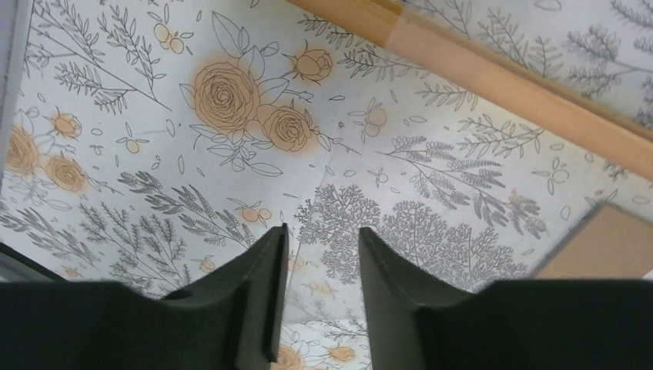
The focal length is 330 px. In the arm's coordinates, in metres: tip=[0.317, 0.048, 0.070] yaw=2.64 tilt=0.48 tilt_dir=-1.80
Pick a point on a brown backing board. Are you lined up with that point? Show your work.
Brown backing board: pixel (601, 238)
Where the gripper would land: (338, 180)
Error right in the image ≈ 0.154 m
Error up in the image ≈ -0.025 m
Image right, in the arm's axes = (cos(yaw), sin(yaw)) = (cos(2.64), sin(2.64)) = (-0.877, 0.481)
Image up, in the arm's axes = (-sin(yaw), cos(yaw)) = (-0.481, -0.877)
Move = error right × image right + error up × image up = 0.154 × (-0.877, 0.481) + (-0.025) × (-0.481, -0.877) = (-0.123, 0.096) m
Goal = tip + move = (0.317, 0.048) + (-0.123, 0.096) = (0.194, 0.144) m
Length of the move = √((-0.123)² + 0.096²) = 0.156 m
Lined up (within 0.02 m)? 0.156 ≥ 0.02, so no
